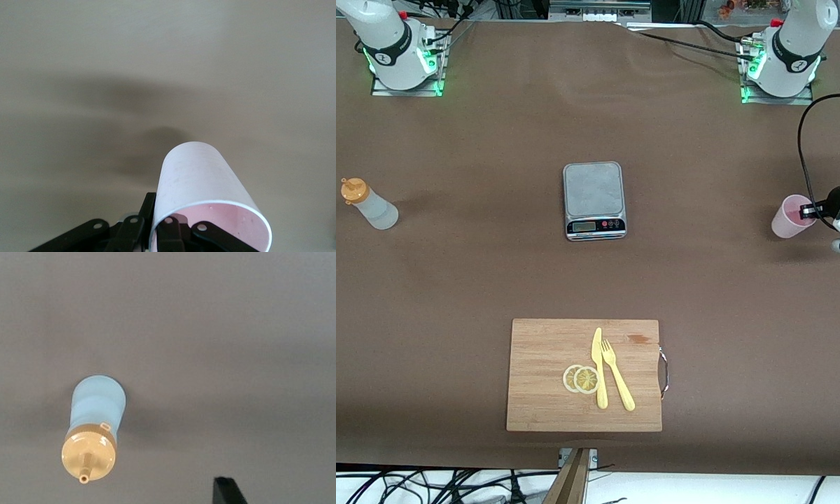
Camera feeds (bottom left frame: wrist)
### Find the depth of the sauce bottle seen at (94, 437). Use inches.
15 in

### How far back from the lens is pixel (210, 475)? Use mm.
592 mm

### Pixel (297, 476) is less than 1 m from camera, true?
yes

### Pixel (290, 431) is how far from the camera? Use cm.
58 cm

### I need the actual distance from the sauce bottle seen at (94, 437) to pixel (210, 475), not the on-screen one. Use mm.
250 mm

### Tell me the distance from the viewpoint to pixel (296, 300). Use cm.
53 cm

